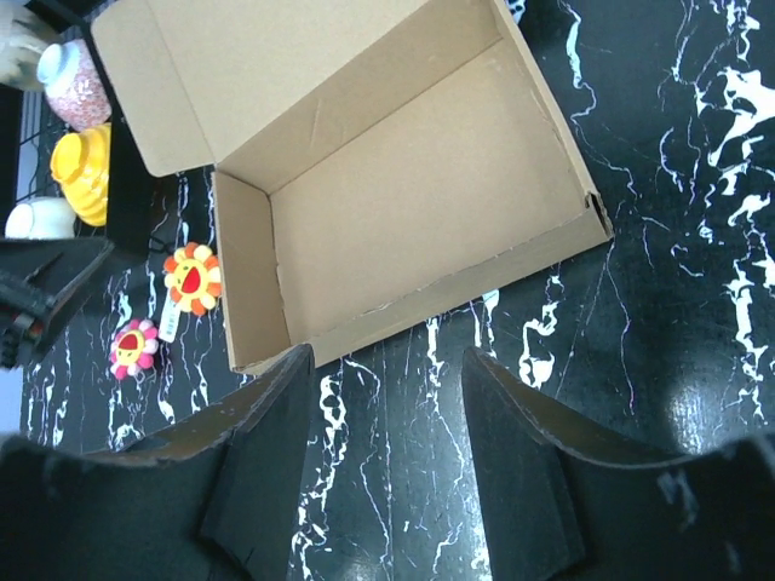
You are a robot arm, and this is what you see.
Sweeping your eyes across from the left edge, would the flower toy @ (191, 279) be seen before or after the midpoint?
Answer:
Before
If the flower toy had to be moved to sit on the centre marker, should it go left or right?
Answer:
Right
